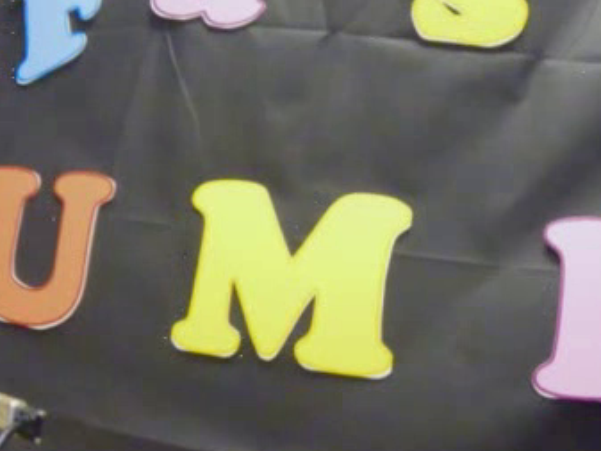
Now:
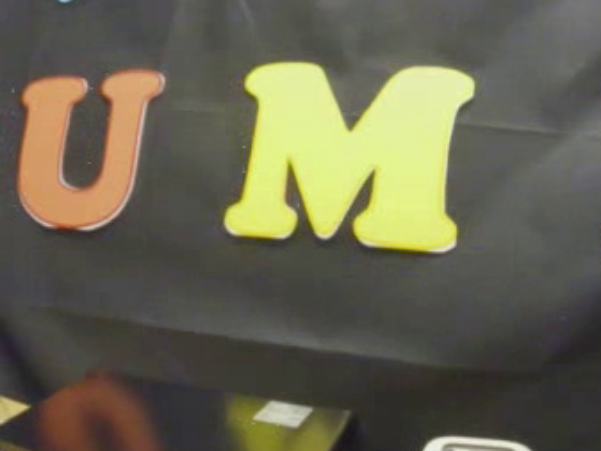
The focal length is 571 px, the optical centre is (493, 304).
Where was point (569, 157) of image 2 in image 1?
[501, 289]
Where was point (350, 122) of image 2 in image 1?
[292, 247]
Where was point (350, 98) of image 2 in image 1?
[293, 222]
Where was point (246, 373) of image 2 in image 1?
out of view
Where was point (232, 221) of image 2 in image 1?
[179, 337]
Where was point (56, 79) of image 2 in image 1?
[10, 169]
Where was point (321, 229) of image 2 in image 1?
[264, 350]
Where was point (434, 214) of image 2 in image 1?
[371, 342]
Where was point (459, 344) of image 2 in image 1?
out of view
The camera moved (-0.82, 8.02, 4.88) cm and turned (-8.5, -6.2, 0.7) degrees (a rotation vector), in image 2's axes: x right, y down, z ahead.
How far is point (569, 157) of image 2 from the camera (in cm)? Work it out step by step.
Same point in image 1: (501, 289)
Lens distortion: too large to triangulate
Depth ≈ 76.0 cm
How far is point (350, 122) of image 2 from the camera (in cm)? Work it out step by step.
Same point in image 1: (292, 247)
Lens distortion: too large to triangulate
Depth ≈ 76.0 cm
